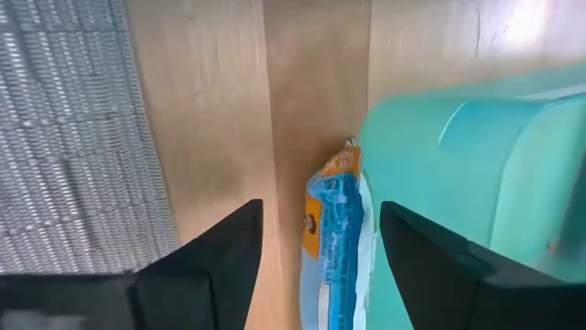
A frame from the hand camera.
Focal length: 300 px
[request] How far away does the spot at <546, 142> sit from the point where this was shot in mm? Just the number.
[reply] 223
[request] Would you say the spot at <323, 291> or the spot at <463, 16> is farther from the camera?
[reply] spot at <463, 16>
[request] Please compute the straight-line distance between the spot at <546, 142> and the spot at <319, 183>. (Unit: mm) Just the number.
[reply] 213
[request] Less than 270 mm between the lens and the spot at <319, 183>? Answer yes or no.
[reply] yes
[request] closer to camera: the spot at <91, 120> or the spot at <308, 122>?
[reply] spot at <91, 120>
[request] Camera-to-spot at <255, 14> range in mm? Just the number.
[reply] 102
